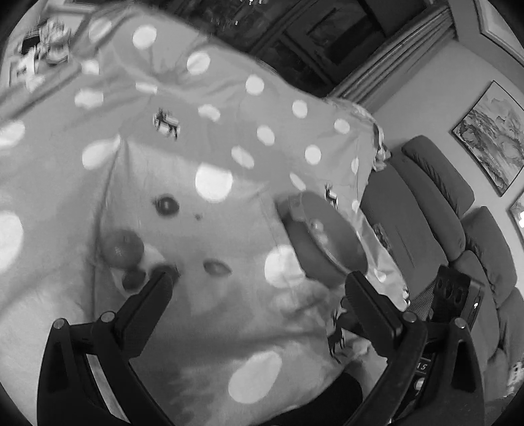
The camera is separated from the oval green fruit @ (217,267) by 0.235 meters.
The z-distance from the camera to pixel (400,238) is 0.760 meters.
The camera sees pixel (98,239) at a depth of 0.149 meters.
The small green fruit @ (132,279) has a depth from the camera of 0.160 meters.
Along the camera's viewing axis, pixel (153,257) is 0.202 meters out.
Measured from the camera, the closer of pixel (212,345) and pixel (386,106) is pixel (212,345).
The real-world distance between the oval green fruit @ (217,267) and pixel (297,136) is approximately 0.602 meters.
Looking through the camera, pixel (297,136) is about 0.698 meters away.
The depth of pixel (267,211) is 0.358 meters.
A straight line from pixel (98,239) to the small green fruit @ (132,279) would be 0.051 meters long.
